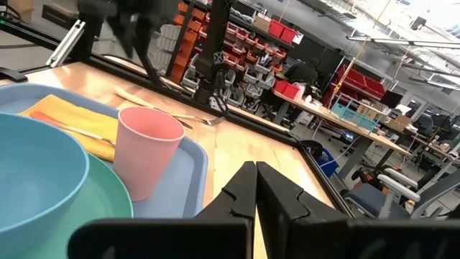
Question: How far away does the yellow napkin located at [77, 117] sit from the point where this was shot in m? Format: JSON
Answer: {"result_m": 0.395}

Question: Give the depth of the fork located at [211, 122] relative to the camera. Give it in m. Format: JSON
Answer: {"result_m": 0.660}

Question: How far from the bowl located at [44, 155] is the yellow napkin located at [77, 117] in m? Format: JSON
Answer: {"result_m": 0.164}

